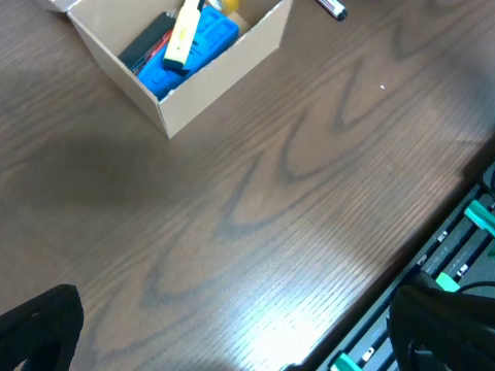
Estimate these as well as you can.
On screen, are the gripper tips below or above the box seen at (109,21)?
Below
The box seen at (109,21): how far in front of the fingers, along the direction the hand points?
34.9cm
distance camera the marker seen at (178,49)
38.5cm
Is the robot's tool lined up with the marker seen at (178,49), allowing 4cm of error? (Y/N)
N
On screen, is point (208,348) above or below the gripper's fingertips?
Below
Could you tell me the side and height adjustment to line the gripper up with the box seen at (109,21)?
Left 13.9cm / up 7.4cm
